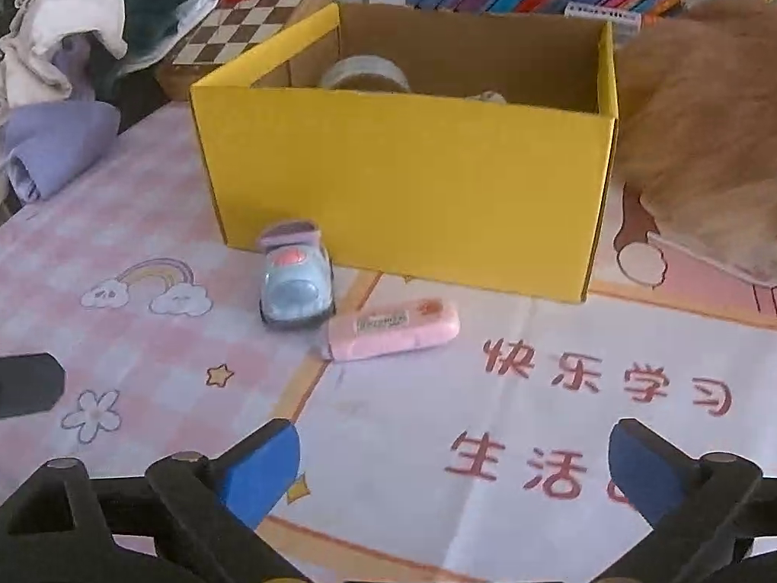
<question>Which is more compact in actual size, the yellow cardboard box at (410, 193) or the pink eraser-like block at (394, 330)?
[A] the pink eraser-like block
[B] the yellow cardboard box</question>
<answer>[A]</answer>
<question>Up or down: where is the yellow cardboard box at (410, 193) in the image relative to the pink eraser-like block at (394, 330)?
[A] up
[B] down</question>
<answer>[A]</answer>
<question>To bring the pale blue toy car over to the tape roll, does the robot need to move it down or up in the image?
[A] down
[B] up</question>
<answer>[B]</answer>
